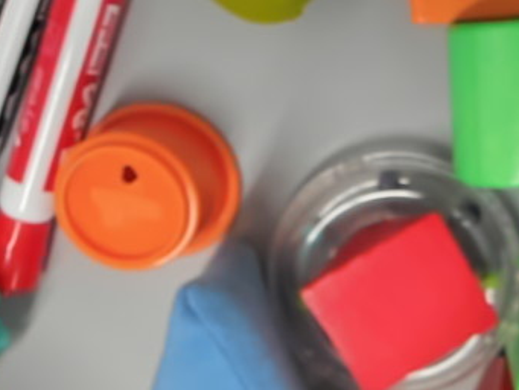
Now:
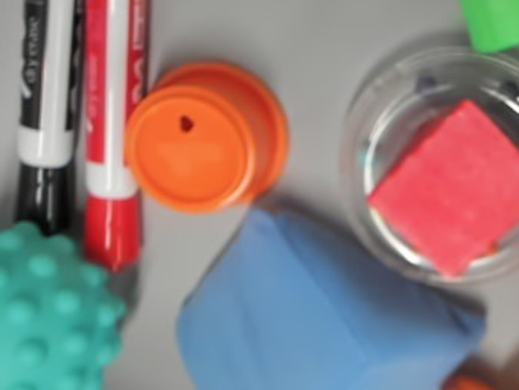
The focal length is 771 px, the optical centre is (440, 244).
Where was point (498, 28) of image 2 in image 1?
[485, 166]
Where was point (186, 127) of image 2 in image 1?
[128, 178]
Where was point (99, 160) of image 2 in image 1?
[19, 178]
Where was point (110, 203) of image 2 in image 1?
[19, 224]
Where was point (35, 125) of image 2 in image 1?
out of view
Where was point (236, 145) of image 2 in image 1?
[179, 209]
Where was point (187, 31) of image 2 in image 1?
[154, 66]
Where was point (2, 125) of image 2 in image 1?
out of view
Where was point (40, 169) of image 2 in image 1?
out of view
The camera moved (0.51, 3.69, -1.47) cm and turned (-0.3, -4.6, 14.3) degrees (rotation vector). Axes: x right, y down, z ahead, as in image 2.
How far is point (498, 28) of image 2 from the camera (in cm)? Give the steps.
Same point in image 1: (485, 166)
Lens distortion: small
With the camera's turn undone = (485, 166) rotated by (0.3, 4.6, -14.3) degrees = (526, 145)
Shift in y = 145 - 28 = 117 px
Pixels from centre = 145 - 244 = -99 px
Depth = (focal length * move down - pixels from centre * move ahead) / shift = (771 * 3.69 - (-99) * (-1.47)) / 117 = (2844.99 - 145.53) / 117 = 2699.46 / 117 = 23.1 cm
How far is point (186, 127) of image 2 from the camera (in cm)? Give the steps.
Same point in image 1: (128, 178)
Lens distortion: small
With the camera's turn undone = (128, 178) rotated by (0.3, 4.6, -14.3) degrees = (190, 245)
Shift in y = 245 - 127 = 118 px
Pixels from centre = 245 - 244 = 1 px
Depth = (focal length * move down - pixels from centre * move ahead) / shift = (771 * 3.69 - 1 * (-1.47)) / 118 = (2844.99 - (-1.47)) / 118 = 2846.46 / 118 = 24.1 cm
